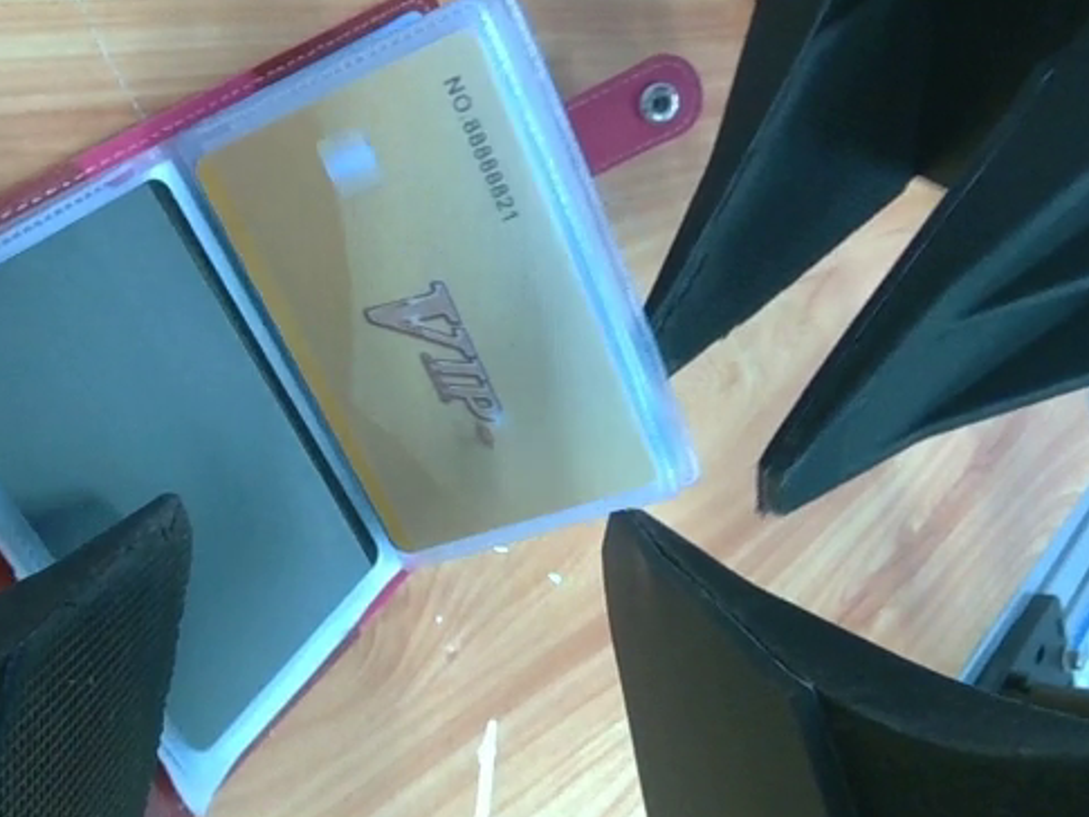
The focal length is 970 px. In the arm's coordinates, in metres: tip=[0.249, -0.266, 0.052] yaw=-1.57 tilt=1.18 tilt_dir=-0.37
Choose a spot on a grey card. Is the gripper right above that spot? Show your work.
Grey card: pixel (93, 373)
Where the gripper would land: (278, 531)
Gap right in the picture ≈ -0.037 m
Gap up in the picture ≈ 0.023 m
Picture right, in the arm's axes = (cos(yaw), sin(yaw)) = (cos(-1.57), sin(-1.57)) = (0.001, -1.000)
Picture up, in the arm's axes = (-sin(yaw), cos(yaw)) = (1.000, 0.001)
Move = gap right · picture right + gap up · picture up = -0.037 · (0.001, -1.000) + 0.023 · (1.000, 0.001) = (0.023, 0.037) m
New position = tip + move = (0.249, -0.266) + (0.023, 0.037) = (0.272, -0.229) m
Distance to move = √(0.023² + 0.037²) = 0.044 m
Lined up (within 0.02 m)? 0.044 ≥ 0.02, so no
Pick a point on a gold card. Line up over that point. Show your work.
Gold card: pixel (378, 196)
Where the gripper would land: (278, 531)
Gap right in the picture ≈ -0.003 m
Gap up in the picture ≈ 0.054 m
Picture right, in the arm's axes = (cos(yaw), sin(yaw)) = (cos(-1.57), sin(-1.57)) = (0.001, -1.000)
Picture up, in the arm's axes = (-sin(yaw), cos(yaw)) = (1.000, 0.001)
Move = gap right · picture right + gap up · picture up = -0.003 · (0.001, -1.000) + 0.054 · (1.000, 0.001) = (0.054, 0.003) m
New position = tip + move = (0.249, -0.266) + (0.054, 0.003) = (0.303, -0.263) m
Distance to move = √(0.054² + 0.003²) = 0.054 m
Already lined up (within 0.02 m)? 0.054 ≥ 0.02, so no
